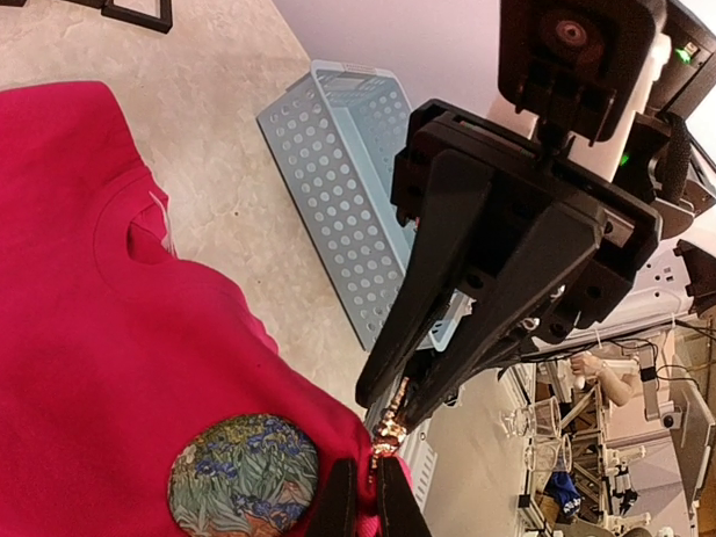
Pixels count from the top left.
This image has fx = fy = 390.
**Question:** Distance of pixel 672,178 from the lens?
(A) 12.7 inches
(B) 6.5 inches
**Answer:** (B) 6.5 inches

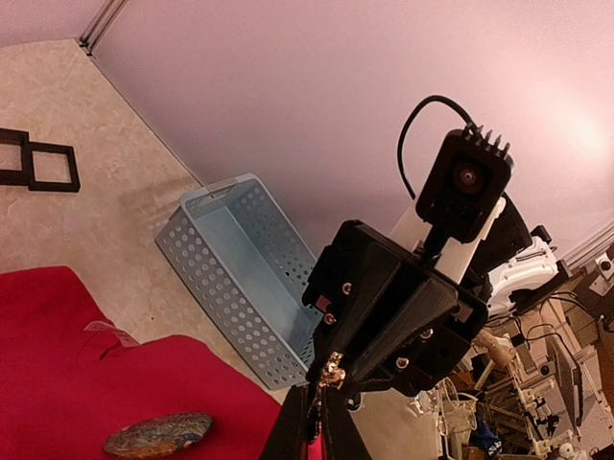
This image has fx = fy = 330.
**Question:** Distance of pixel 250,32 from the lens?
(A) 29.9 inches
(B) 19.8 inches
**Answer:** (B) 19.8 inches

